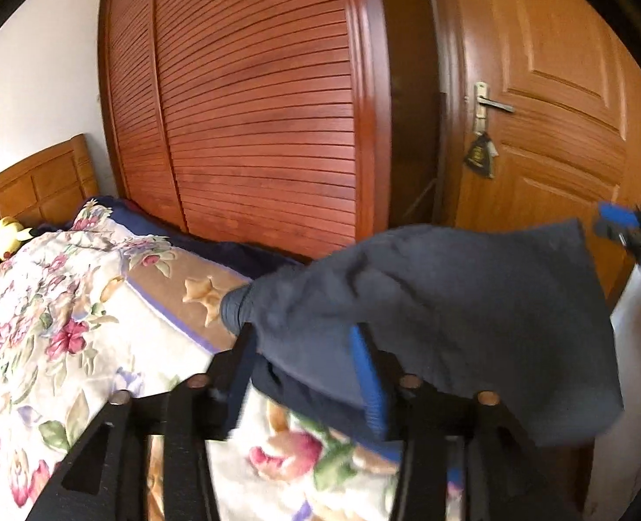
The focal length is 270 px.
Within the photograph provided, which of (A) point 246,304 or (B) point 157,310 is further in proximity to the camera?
(B) point 157,310

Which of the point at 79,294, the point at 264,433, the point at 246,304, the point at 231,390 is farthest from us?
the point at 79,294

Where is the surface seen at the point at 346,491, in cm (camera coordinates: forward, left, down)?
(20.8, -3.2, 24.6)

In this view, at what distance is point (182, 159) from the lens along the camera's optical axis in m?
0.690

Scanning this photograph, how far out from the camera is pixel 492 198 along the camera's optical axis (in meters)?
0.753

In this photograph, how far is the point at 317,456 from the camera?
0.249 m

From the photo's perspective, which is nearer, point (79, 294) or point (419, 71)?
point (419, 71)

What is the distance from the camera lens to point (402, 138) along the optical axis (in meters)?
0.438

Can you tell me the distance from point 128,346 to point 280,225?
1.379 feet

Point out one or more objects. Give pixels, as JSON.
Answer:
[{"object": "dark grey garment", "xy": [434, 303]}, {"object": "floral quilt", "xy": [49, 320]}]

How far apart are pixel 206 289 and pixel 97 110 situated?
175.2 cm

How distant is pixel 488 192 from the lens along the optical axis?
0.755 metres

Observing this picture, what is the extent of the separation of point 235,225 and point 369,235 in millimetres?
383

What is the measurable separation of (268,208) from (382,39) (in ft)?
1.404

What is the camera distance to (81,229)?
0.892 metres

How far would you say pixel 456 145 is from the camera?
0.725 metres

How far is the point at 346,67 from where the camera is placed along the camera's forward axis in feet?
1.159

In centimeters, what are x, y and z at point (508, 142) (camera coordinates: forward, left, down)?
(63.1, -59.6, -36.8)
